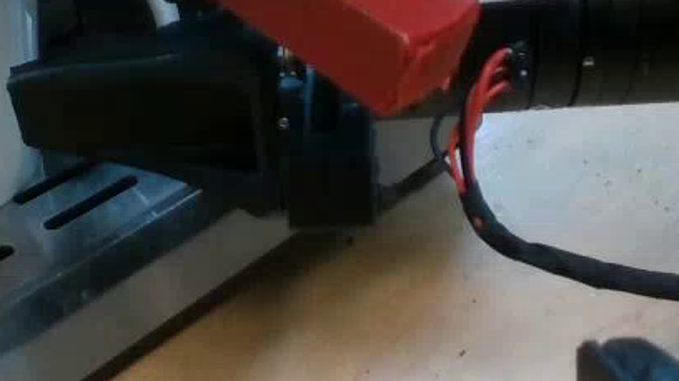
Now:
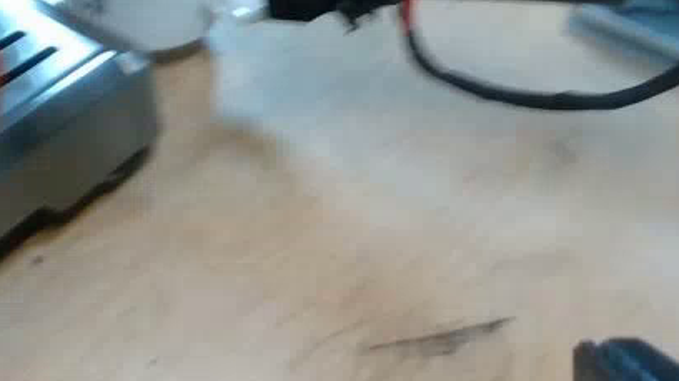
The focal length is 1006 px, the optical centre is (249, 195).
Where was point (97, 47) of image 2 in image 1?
hidden
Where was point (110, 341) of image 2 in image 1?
[423, 323]
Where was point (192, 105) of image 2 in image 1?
hidden
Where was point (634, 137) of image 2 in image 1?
out of view
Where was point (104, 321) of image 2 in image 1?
[417, 303]
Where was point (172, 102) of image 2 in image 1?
hidden
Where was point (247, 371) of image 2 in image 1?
[562, 375]
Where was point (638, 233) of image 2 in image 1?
out of view
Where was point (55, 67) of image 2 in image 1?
hidden
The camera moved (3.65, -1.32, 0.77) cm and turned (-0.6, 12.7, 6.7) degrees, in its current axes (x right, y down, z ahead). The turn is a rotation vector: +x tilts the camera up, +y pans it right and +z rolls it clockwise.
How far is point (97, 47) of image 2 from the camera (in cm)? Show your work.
In image 1: hidden, so can't triangulate
Depth by eye ≈ 40.9 cm
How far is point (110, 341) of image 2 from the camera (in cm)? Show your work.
In image 1: (423, 323)
Lens distortion: small
Without the rotation = (423, 323) rotated by (0.6, -12.7, -6.7) degrees = (212, 303)
Shift in x = 212 - 110 = 102 px
Pixels from centre = 212 - 249 = -37 px
Depth = (focal length * move right - pixels from centre * move ahead) / shift = (1006 * 3.65 - (-37) * 0.77) / 102 = (3671.9 - (-28.49)) / 102 = 3700.39 / 102 = 36.3 cm
